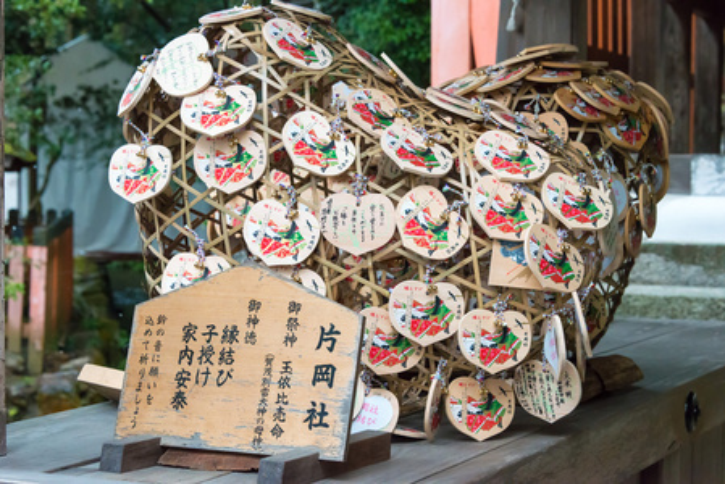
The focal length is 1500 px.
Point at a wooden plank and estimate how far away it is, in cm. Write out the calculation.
Pixel: (252, 370)
Opposite edges: (126, 370), (356, 363)
Size in pixels = √((356 - 126)² + (370 - 363)²) = 230 px
Physical size ≈ 25.9 cm
Distance = focal length · physical size / size in pixels = 1500 · 25.9 / 230 = 168.9 cm
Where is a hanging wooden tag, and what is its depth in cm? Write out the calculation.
Pixel: (280, 233)
Opposite edges: (244, 225), (318, 241)
Size in pixels = √((318 - 244)² + (241 - 225)²) = 76 px
Physical size ≈ 9.0 cm
Distance = focal length · physical size / size in pixels = 1500 · 9.0 / 76 = 177.6 cm
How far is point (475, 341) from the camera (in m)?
1.78
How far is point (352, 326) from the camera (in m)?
1.67
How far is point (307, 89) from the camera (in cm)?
182.0
